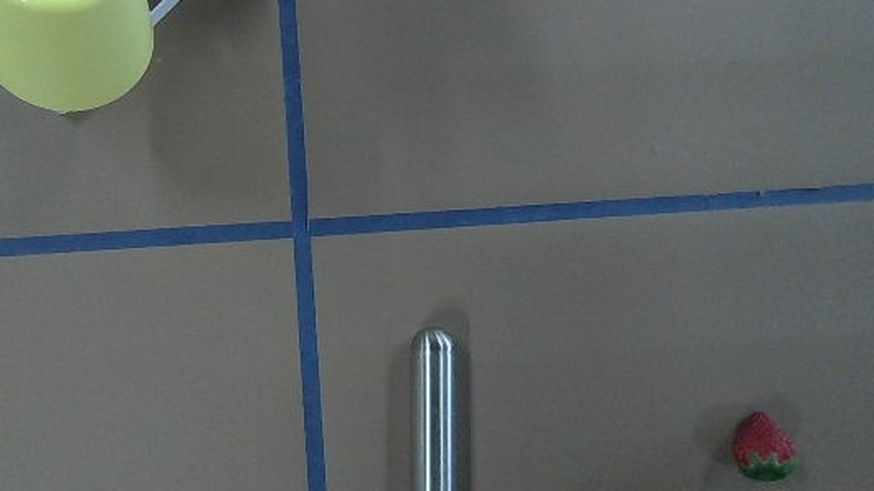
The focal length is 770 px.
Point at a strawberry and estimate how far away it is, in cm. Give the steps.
Pixel: (765, 453)
Endpoints: (742, 471), (782, 432)
Size in the image = sqrt((782 - 742)^2 + (471 - 432)^2) = 56 px
Actual size ≈ 3.0 cm
Depth = focal length * actual size / size in the image = 770 * 3.0 / 56 = 41.2 cm
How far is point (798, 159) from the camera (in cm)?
44.5
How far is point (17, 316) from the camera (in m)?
0.417
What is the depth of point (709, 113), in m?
0.445
